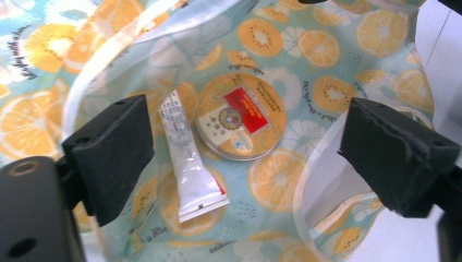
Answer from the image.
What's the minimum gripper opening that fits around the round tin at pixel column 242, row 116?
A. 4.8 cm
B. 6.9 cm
B. 6.9 cm
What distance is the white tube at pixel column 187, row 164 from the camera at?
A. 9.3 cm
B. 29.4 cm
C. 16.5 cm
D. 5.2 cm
C. 16.5 cm
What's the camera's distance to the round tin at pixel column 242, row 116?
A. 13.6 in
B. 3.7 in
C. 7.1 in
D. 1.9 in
C. 7.1 in
